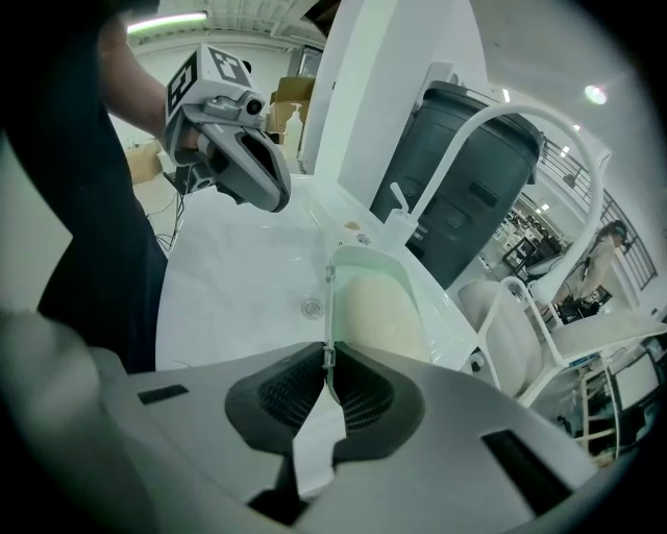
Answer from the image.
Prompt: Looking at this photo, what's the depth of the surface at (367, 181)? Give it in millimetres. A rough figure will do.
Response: Roughly 635 millimetres.

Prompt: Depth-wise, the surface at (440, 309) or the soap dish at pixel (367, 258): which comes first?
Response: The soap dish at pixel (367, 258).

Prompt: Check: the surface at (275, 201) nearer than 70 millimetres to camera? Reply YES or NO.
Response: NO.

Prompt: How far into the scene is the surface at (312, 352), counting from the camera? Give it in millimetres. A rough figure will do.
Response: Roughly 96 millimetres.

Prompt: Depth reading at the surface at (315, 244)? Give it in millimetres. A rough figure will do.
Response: Roughly 480 millimetres.

